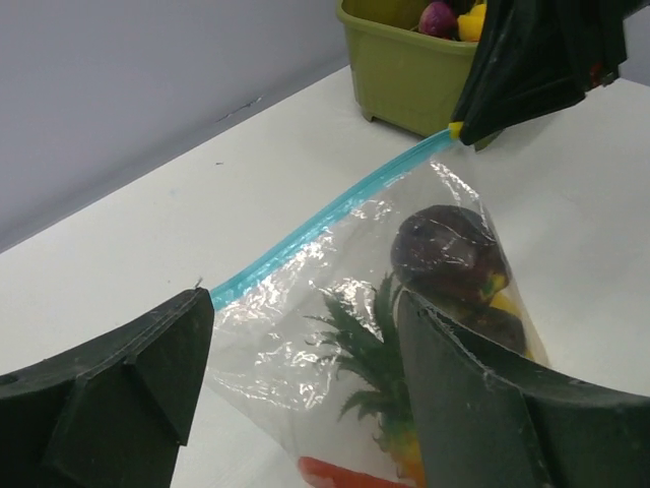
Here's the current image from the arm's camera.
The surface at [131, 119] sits 684 millimetres from the camera.
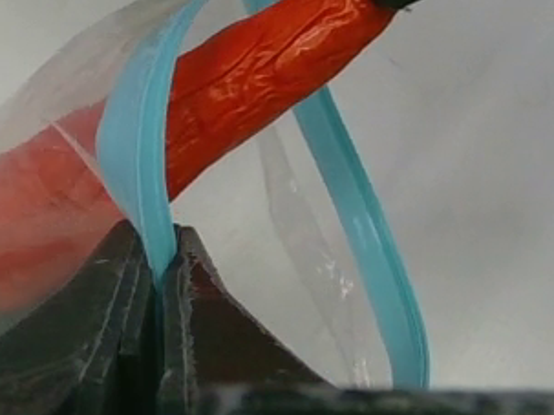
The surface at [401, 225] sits 463 millimetres from the camera.
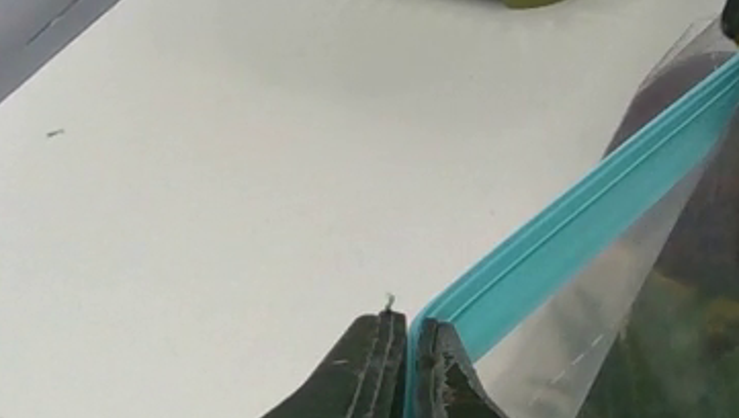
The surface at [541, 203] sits 512 millimetres from the camera.
